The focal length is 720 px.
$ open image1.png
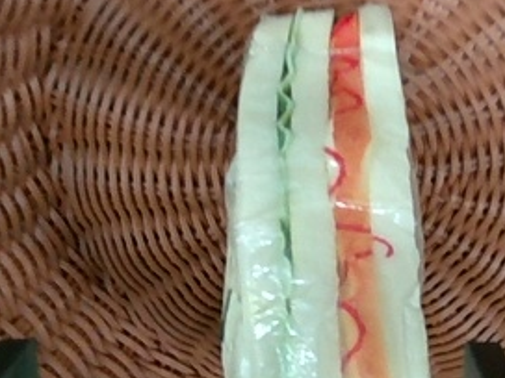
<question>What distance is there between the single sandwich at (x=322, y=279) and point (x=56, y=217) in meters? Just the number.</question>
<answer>0.141</answer>
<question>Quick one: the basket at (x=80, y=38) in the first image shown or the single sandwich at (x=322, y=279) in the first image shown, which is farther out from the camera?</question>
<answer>basket</answer>
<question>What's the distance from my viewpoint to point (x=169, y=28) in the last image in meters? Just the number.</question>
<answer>0.260</answer>
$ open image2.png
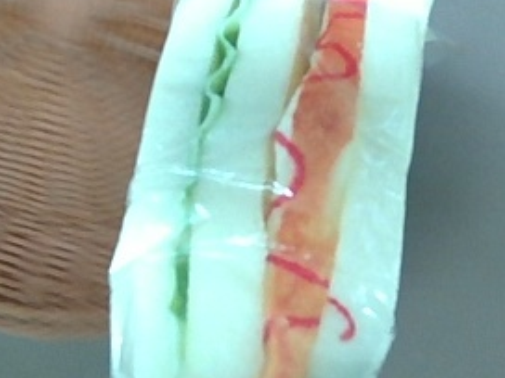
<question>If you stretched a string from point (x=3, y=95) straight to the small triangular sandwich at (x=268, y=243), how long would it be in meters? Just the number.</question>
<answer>0.277</answer>
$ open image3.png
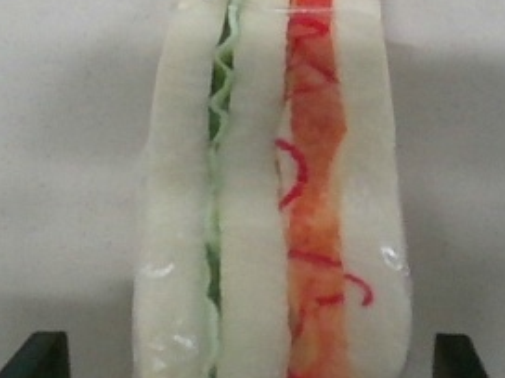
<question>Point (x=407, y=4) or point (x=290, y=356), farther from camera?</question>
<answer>point (x=407, y=4)</answer>
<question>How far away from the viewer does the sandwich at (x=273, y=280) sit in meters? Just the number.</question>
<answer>0.126</answer>
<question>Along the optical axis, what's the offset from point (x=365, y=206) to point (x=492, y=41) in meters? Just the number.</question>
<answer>0.050</answer>
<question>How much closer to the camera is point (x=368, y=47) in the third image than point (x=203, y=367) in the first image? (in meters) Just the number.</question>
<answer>0.159</answer>
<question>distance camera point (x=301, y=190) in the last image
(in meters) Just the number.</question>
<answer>0.130</answer>
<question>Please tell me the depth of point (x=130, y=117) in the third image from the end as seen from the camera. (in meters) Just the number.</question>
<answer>0.270</answer>
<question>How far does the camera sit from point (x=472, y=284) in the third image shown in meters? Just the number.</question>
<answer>0.199</answer>
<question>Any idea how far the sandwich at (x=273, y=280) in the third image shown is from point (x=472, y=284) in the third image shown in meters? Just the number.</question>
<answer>0.094</answer>
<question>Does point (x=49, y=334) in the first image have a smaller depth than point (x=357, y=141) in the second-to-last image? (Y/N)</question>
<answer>N.</answer>
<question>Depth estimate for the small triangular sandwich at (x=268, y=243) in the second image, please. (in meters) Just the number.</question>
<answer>0.114</answer>
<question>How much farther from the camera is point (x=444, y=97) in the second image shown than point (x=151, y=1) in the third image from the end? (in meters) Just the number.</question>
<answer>0.075</answer>
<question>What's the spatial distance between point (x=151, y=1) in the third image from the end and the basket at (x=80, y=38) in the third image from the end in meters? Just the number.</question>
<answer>0.031</answer>
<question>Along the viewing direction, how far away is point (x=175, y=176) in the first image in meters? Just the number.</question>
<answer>0.272</answer>
